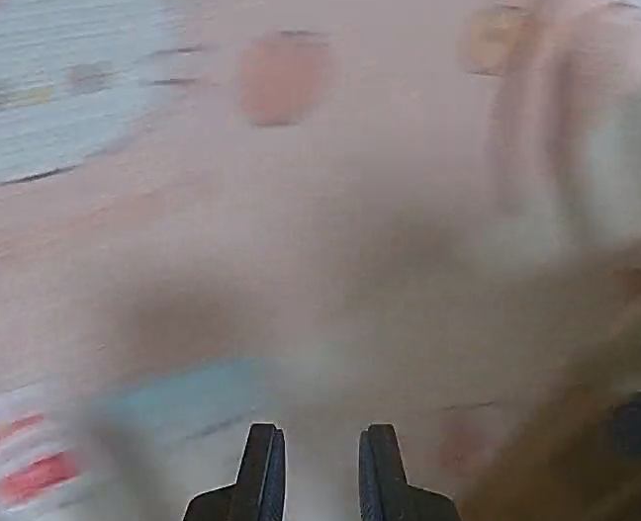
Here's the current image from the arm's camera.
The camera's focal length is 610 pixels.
The distance from the camera to the point at (48, 510) comes out to 27.9 cm.
The distance from the camera to the point at (233, 39) comes out to 35.6 cm.
The distance from the camera to the point at (75, 12) comes out to 28.5 cm.
The distance from the camera to the point at (42, 84) comes out to 29.0 cm.
The distance from the camera to the point at (340, 455) comes out to 36.1 cm.
The distance from the camera to the point at (78, 222) comes out to 33.1 cm.
In this image, the depth of the point at (81, 308) is roughly 34.2 cm.
Between the point at (48, 510) and the point at (340, 455), the distance is 17.7 cm.
